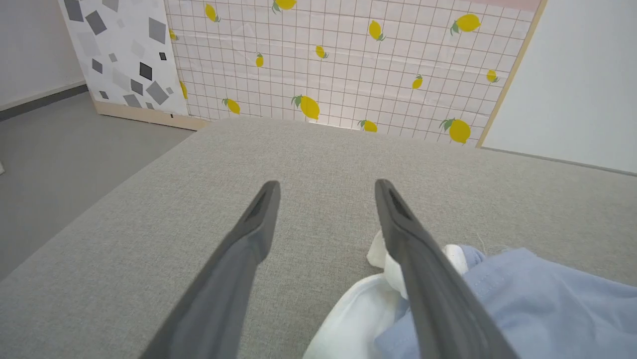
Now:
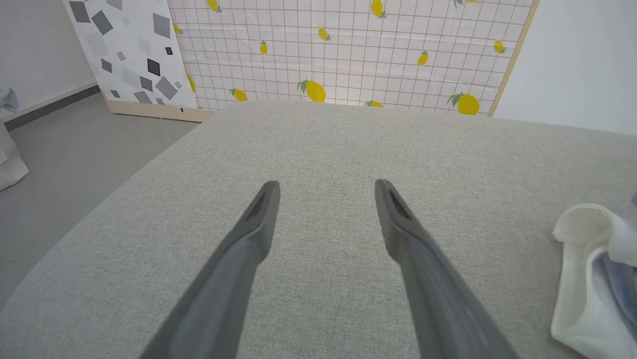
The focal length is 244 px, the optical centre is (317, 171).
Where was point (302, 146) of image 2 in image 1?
[291, 173]
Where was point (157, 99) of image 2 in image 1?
[147, 104]
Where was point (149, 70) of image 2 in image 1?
[141, 73]
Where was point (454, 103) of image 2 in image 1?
[445, 128]
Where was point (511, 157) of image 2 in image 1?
[504, 197]
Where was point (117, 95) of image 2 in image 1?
[106, 97]
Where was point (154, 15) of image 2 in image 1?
[150, 19]
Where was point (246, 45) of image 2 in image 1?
[242, 57]
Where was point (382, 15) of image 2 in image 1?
[379, 37]
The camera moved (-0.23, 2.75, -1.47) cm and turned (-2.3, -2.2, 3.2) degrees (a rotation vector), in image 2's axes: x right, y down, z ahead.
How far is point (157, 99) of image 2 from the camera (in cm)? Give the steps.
Same point in image 1: (147, 104)
Lens distortion: small
With the camera's turn undone = (147, 104) rotated by (2.3, 2.2, -3.2) degrees = (155, 104)
Shift in y = 104 - 99 = 5 px, too small to triangulate
Estimated depth ≈ 119.3 cm
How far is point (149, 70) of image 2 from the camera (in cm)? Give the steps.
Same point in image 1: (141, 73)
Lens distortion: small
With the camera's turn undone = (141, 73) rotated by (2.3, 2.2, -3.2) degrees = (147, 74)
Shift in y = 74 - 70 = 4 px, too small to triangulate
Estimated depth ≈ 109.6 cm
